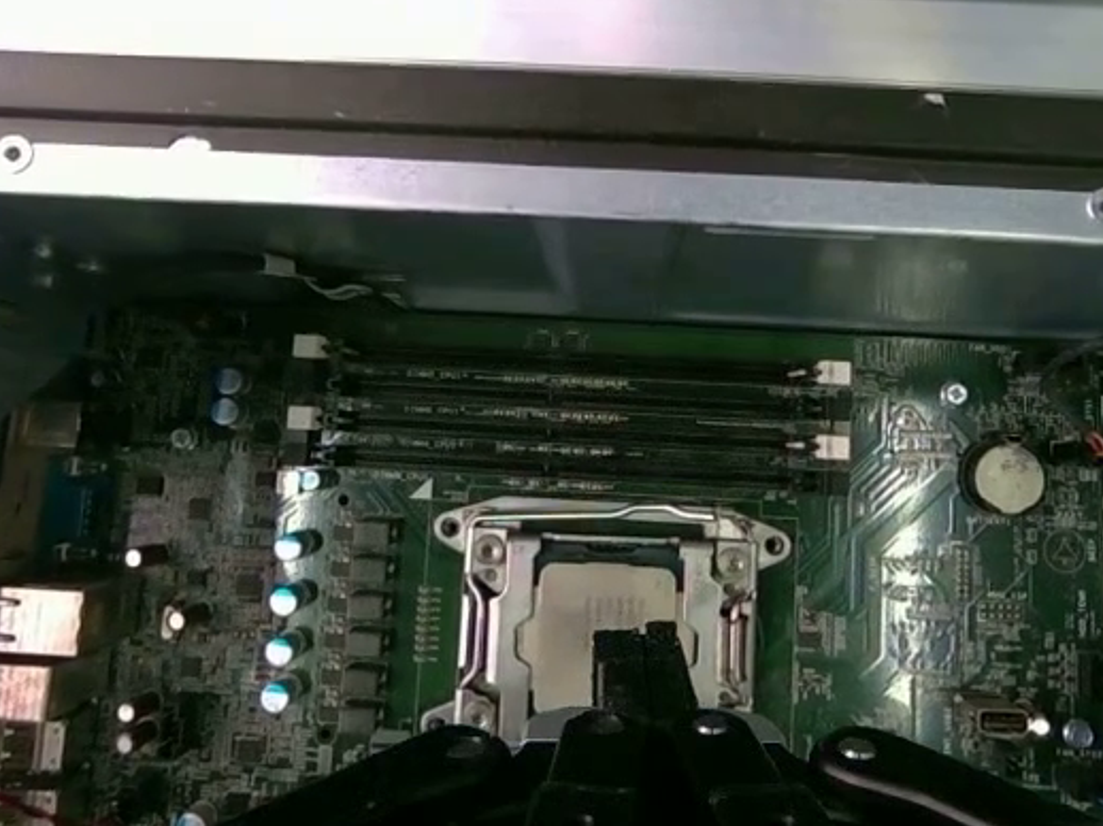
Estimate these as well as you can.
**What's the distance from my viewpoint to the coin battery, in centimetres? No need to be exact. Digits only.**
24

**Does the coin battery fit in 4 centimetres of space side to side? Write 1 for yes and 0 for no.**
1

